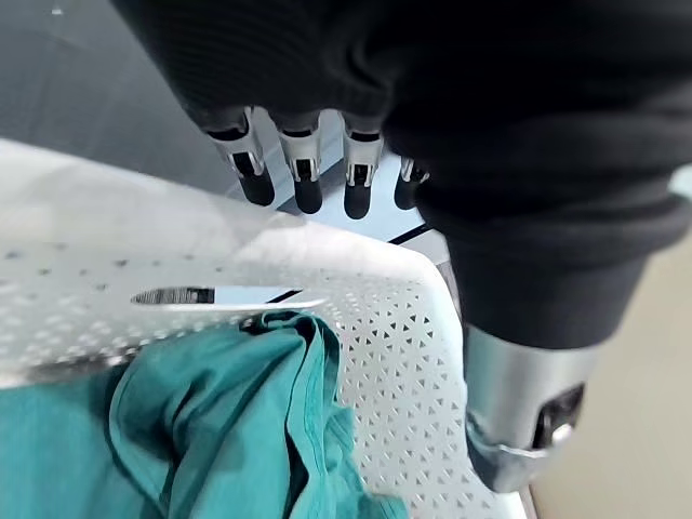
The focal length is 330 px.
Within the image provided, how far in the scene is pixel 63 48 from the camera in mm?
206

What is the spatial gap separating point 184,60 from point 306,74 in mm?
26

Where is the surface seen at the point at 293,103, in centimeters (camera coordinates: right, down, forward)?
(-1.4, -3.8, 7.5)

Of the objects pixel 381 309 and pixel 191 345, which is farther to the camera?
pixel 381 309

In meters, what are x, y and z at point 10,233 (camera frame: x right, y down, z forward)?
(-0.071, -0.008, 0.067)

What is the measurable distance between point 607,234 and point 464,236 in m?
0.021

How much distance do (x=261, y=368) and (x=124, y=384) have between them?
0.216ft

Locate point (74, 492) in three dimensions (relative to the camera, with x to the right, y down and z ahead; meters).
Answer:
(-0.117, 0.093, 0.134)

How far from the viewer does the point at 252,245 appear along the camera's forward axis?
0.100 metres

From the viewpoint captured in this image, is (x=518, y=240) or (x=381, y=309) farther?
(x=381, y=309)

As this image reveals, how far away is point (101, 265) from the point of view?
0.081 m

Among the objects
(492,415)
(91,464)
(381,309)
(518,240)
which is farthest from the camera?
(381,309)

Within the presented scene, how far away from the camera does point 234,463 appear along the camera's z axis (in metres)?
0.144

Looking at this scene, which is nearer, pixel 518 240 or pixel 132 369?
pixel 518 240

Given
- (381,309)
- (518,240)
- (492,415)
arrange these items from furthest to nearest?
(381,309)
(492,415)
(518,240)

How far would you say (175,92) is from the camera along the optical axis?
0.282 feet

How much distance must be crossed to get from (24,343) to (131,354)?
49mm

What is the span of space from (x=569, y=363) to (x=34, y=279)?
13.0 centimetres

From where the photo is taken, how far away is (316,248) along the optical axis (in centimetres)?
12.1

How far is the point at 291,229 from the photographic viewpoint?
0.363ft

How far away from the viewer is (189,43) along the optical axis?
61mm

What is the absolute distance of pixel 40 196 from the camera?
6.7cm

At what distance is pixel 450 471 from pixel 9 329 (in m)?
0.222
